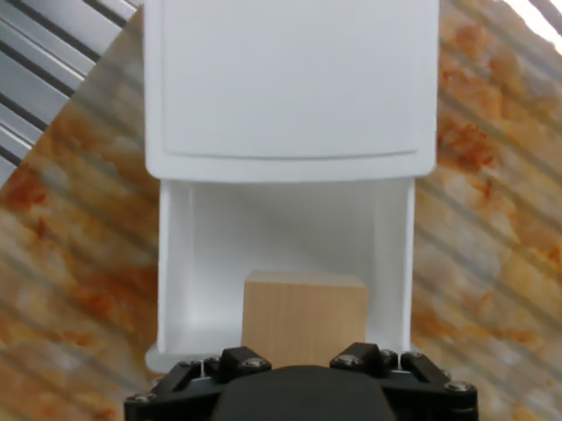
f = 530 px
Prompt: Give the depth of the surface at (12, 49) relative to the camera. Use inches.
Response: Approx. 19.6 in.

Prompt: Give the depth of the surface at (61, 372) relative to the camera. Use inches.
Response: Approx. 20.0 in.

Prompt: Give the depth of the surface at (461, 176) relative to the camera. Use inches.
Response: Approx. 20.2 in.

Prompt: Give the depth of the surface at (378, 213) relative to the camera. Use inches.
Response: Approx. 15.5 in.

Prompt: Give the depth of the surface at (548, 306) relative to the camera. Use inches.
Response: Approx. 20.4 in.

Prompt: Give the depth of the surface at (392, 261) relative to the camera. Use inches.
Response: Approx. 13.9 in.

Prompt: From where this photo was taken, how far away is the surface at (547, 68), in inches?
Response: Approx. 20.2 in.

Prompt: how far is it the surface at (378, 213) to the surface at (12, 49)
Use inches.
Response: Approx. 14.5 in.

